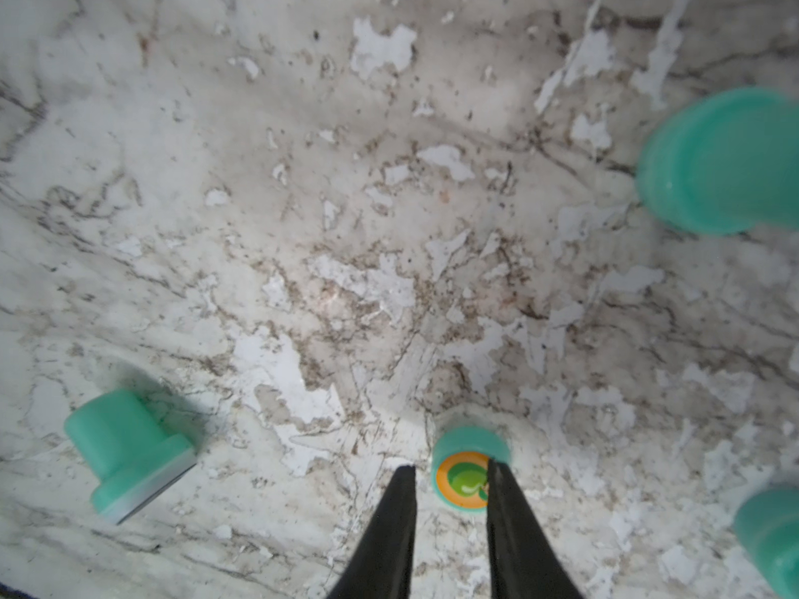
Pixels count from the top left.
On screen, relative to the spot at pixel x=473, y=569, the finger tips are higher.
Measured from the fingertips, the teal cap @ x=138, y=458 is 9.5 cm away.
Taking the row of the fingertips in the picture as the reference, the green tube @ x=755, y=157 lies above it.
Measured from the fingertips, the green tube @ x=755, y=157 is 9.6 cm away.
